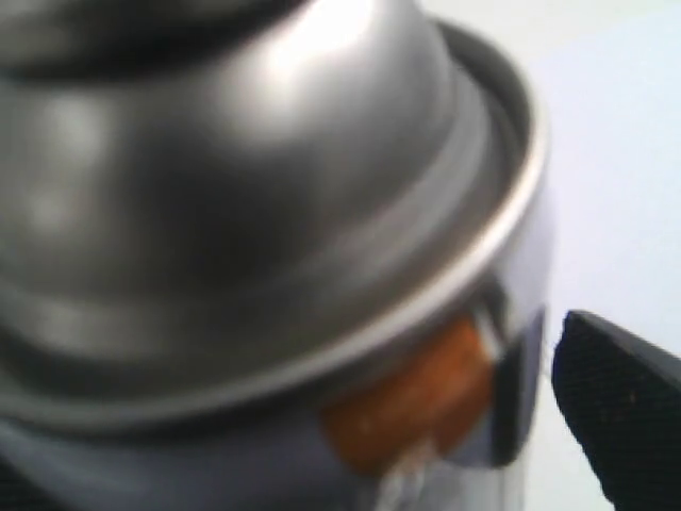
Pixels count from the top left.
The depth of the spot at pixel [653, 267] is 19.8 cm.
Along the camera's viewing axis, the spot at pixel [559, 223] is 22.1 cm out.
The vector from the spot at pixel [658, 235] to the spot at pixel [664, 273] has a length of 1.9 cm.
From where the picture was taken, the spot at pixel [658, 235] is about 20.8 cm away.
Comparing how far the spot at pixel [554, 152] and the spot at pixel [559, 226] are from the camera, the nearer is the spot at pixel [559, 226].
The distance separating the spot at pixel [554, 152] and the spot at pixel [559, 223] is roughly 5.0 cm.
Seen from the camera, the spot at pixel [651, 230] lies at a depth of 21.1 cm.
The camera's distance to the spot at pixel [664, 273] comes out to 19.6 cm.
